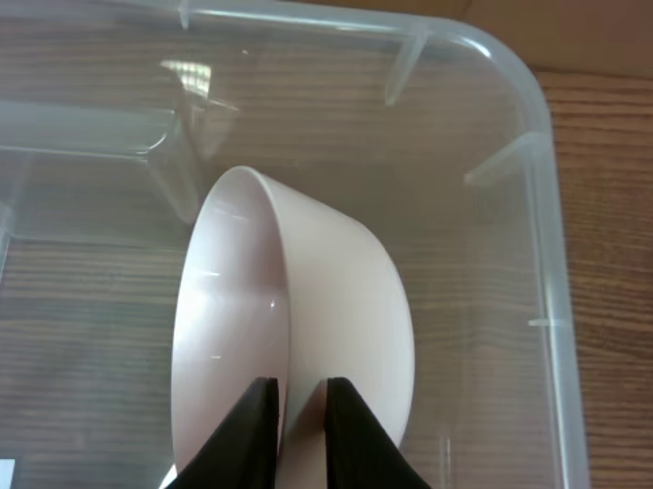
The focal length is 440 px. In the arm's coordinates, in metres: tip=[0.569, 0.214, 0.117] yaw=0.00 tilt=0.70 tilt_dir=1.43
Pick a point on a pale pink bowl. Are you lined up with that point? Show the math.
Pale pink bowl: at (312, 326)
Going straight down, the gripper lands at: (293, 404)
Gap right in the picture: about 0.004 m
Gap up in the picture: about 0.016 m
Picture right, in the arm's axes = (cos(yaw), sin(yaw)) = (cos(0.00), sin(0.00)) = (1.000, 0.000)
Picture up, in the arm's axes = (-sin(yaw), cos(yaw)) = (0.000, 1.000)
Move = gap right * picture right + gap up * picture up = 0.004 * (1.000, 0.000) + 0.016 * (0.000, 1.000) = (0.004, 0.016) m
Target = tip + move = (0.569, 0.214) + (0.004, 0.016) = (0.573, 0.230) m
Length of the move = sqrt(0.004^2 + 0.016^2) = 0.016 m
Lined up (within 0.02 m)? 0.016 < 0.02, so yes
